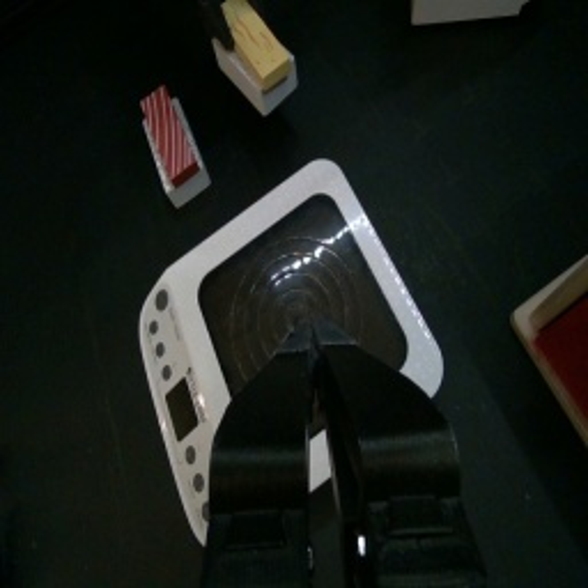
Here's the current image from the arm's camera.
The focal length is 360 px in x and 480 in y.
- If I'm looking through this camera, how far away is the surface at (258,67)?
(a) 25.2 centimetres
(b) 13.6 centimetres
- a
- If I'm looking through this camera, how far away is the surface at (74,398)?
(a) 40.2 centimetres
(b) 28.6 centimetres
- b
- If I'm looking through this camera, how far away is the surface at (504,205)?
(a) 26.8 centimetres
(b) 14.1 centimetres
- a
